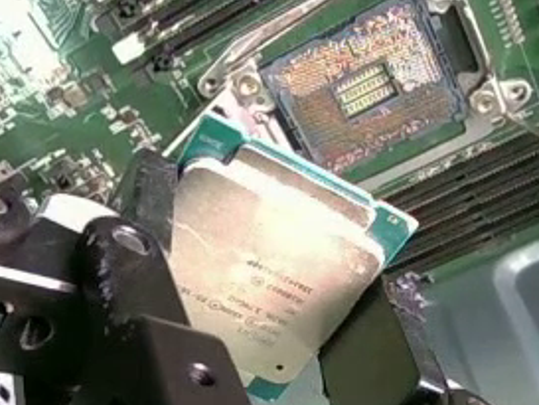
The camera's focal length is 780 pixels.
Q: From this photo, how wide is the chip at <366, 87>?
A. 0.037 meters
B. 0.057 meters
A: B.
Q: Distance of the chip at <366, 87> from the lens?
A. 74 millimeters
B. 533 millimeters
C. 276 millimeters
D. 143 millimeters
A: C.
